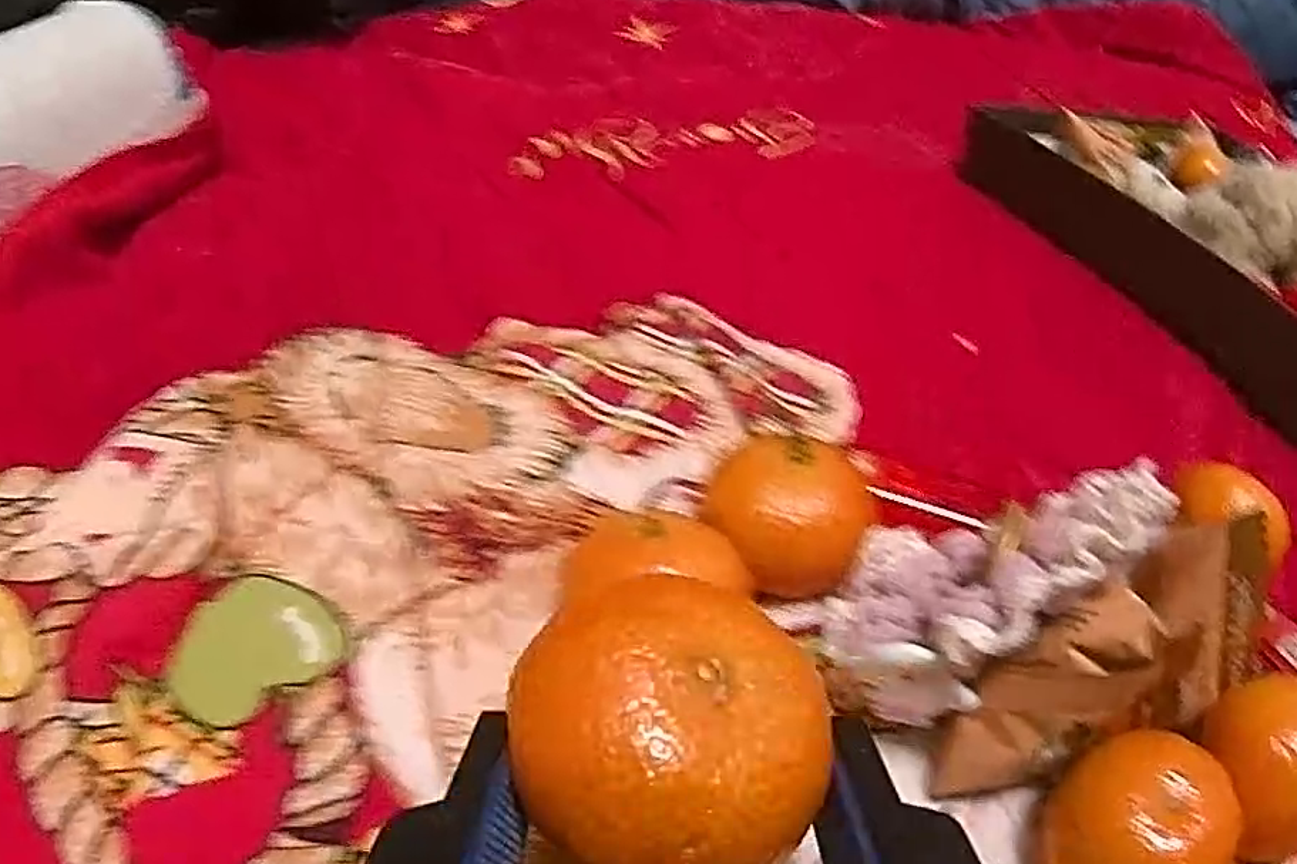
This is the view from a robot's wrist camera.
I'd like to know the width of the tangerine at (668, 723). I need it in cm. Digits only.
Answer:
4.1
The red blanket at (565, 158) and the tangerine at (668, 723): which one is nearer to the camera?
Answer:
tangerine
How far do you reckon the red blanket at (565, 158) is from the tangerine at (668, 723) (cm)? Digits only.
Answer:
32.8
